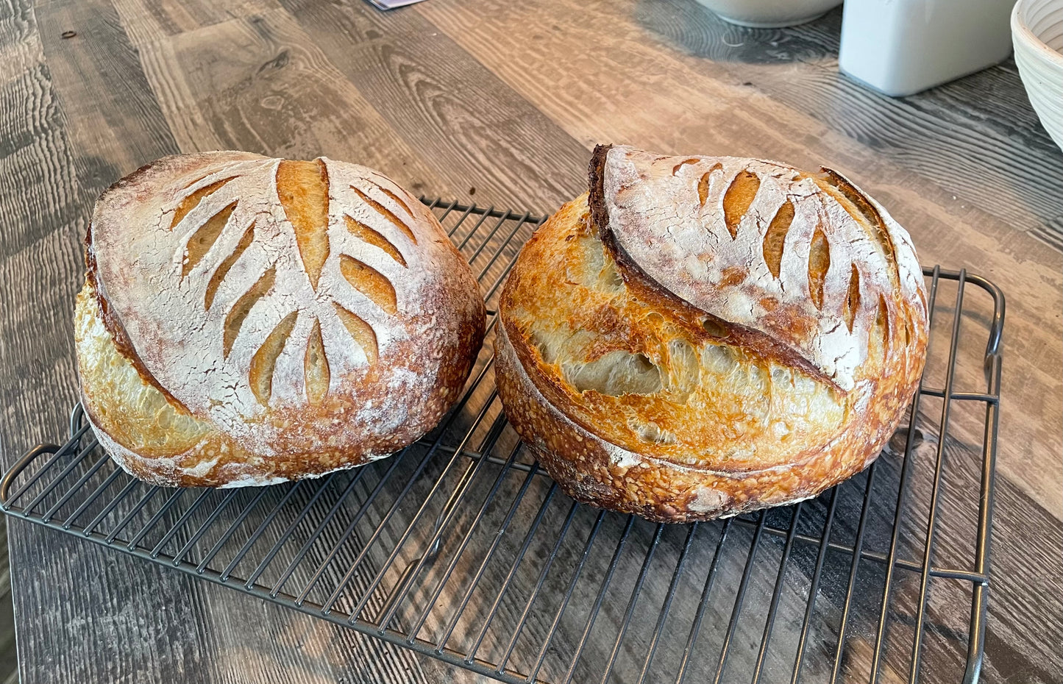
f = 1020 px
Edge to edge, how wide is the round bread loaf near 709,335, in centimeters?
Roughly 21.0 centimeters
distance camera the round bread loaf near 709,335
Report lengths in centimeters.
Roughly 48.7 centimeters
